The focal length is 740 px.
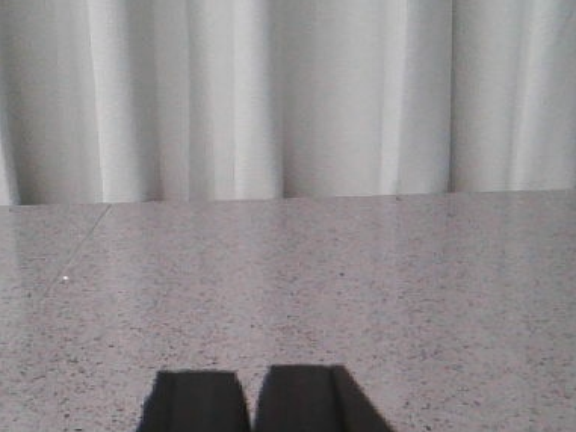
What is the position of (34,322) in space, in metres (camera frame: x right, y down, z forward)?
(-0.155, 0.065, 0.446)

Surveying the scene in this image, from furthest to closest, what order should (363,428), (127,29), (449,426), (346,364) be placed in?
1. (127,29)
2. (346,364)
3. (449,426)
4. (363,428)

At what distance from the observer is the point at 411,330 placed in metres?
0.44

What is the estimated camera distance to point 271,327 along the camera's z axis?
0.44m

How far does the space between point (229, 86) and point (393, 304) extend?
0.31 m

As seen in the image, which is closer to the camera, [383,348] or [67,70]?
[383,348]

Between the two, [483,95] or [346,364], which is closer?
[346,364]

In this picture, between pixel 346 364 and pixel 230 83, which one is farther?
pixel 230 83

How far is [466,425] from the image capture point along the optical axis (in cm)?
34.7

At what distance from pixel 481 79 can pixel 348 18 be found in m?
0.14

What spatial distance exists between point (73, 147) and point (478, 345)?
0.45 m

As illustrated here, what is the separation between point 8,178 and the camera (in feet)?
2.30

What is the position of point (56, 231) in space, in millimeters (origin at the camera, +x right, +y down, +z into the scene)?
(-194, 13, 613)

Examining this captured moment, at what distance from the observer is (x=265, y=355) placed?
1.331 ft

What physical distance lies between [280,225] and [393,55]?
193 mm

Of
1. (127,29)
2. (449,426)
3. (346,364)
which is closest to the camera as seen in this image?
(449,426)

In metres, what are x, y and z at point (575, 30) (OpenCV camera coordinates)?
(0.252, -0.163, 0.684)

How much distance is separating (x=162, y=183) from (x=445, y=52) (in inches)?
11.47

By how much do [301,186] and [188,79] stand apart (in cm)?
15.1

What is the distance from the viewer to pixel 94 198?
719 mm

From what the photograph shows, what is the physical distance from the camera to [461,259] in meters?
0.55

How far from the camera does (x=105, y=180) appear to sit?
27.91 inches

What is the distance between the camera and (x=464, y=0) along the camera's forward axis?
687 mm
